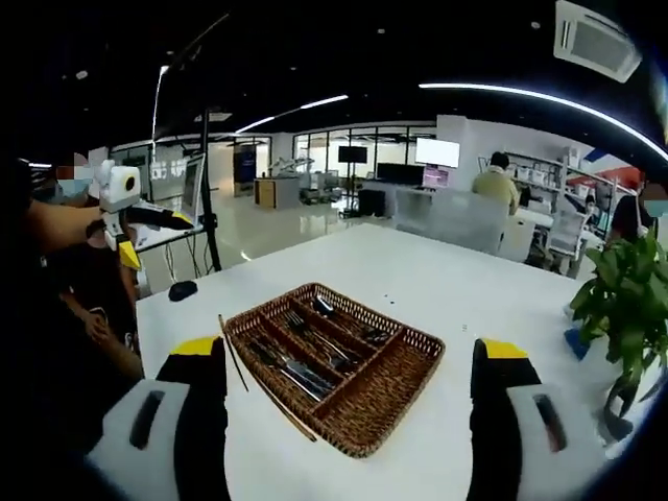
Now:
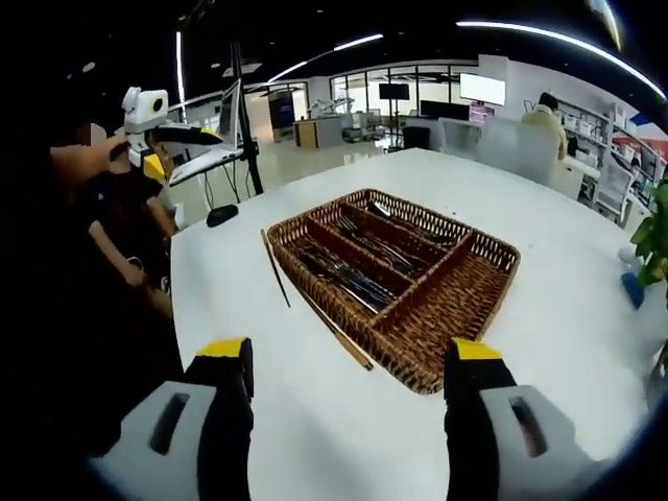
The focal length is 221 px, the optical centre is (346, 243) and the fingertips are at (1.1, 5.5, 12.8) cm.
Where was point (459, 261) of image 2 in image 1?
[390, 353]
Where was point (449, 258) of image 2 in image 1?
[378, 356]
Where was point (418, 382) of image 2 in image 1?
[349, 451]
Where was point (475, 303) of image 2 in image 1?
[401, 389]
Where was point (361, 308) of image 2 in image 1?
[305, 395]
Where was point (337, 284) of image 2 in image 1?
[285, 374]
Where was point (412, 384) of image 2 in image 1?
[346, 452]
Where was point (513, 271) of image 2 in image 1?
[438, 359]
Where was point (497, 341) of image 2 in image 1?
[420, 418]
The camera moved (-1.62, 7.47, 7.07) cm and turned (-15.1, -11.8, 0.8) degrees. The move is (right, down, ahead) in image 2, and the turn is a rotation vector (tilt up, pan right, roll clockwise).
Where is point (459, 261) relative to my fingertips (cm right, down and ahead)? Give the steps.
Match in image 1: (390, 353)
Lens distortion: too large to triangulate
Depth ≈ 32.0 cm
Right of the camera ≈ 18.1 cm
Down from the camera ≈ 2.8 cm
From the fingertips = (right, down, depth) - fingertips = (18.1, 2.8, 32.0) - (1.1, 5.5, 12.8) = (17.0, -2.7, 19.2) cm
Between the fingers? no
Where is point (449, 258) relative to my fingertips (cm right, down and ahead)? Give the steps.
Match in image 1: (378, 356)
Lens distortion: too large to triangulate
Depth ≈ 28.5 cm
Right of the camera ≈ 14.4 cm
Down from the camera ≈ 2.0 cm
From the fingertips = (right, down, depth) - fingertips = (14.4, 2.0, 28.5) - (1.1, 5.5, 12.8) = (13.3, -3.5, 15.7) cm
Between the fingers? no
